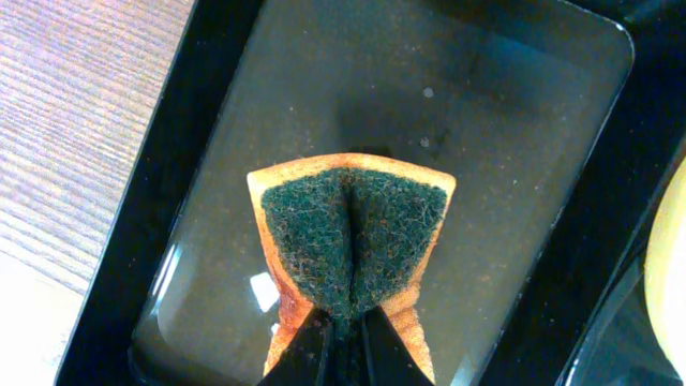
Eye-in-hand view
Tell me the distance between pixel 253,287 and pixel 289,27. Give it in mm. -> Roughly 129 mm in a straight line.
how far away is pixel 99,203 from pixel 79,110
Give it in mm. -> That's roughly 47 mm.
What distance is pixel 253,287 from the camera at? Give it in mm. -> Looks like 176 mm.
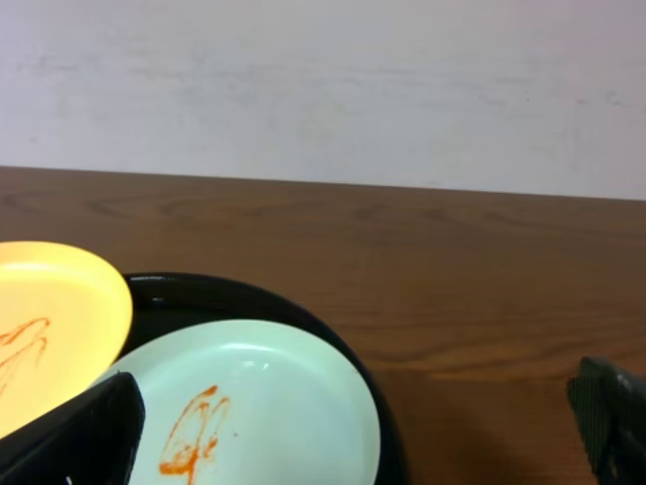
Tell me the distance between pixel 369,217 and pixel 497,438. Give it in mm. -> Roughly 308 mm in a straight line.
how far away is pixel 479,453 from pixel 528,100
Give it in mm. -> That's roughly 451 mm.
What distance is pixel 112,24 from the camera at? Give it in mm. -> Looks like 529 mm.
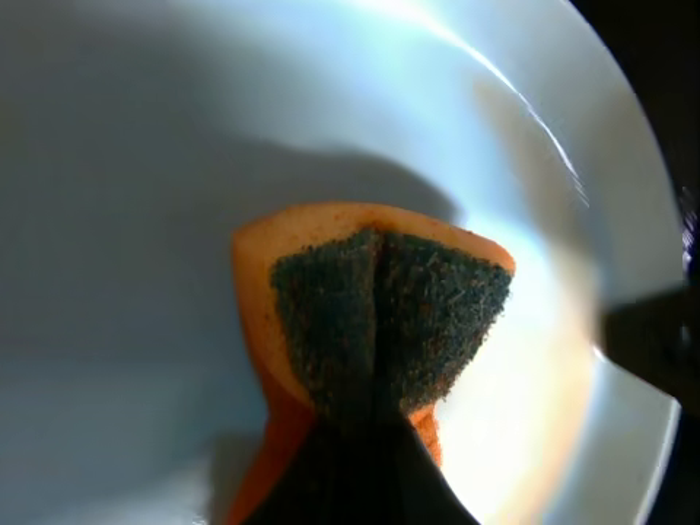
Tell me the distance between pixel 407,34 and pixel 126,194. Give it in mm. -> Roughly 71 mm in a straight line.
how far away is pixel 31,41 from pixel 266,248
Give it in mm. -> That's roughly 55 mm.
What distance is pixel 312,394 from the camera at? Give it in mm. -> Looks like 86 mm.
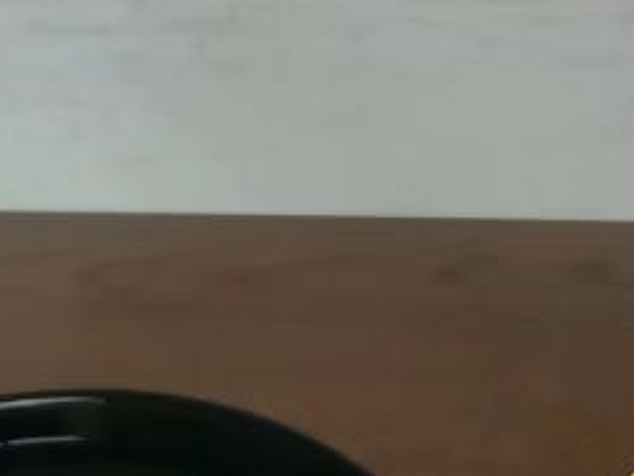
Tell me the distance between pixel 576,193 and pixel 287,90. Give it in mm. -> Roughly 218 mm in a straight line.
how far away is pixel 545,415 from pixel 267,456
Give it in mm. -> That's roughly 142 mm.
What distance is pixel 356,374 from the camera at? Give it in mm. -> Looks like 437 mm.
